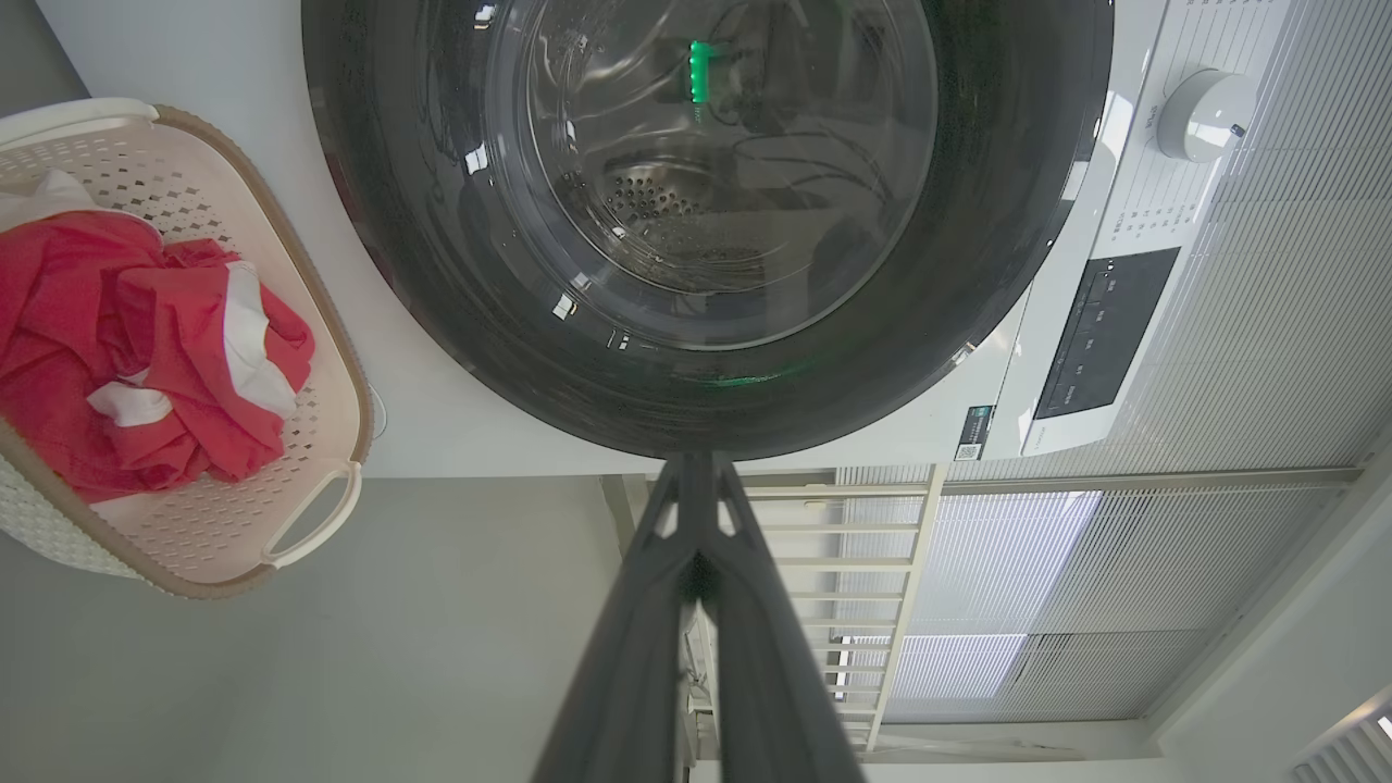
The Euclidean distance from the knob seen at 1210,107 to the basket seen at 190,539 measures 77.6 cm.
The estimated width of the knob is 5.5 cm.
Between the basket and the knob, the one more in the foreground is the knob.
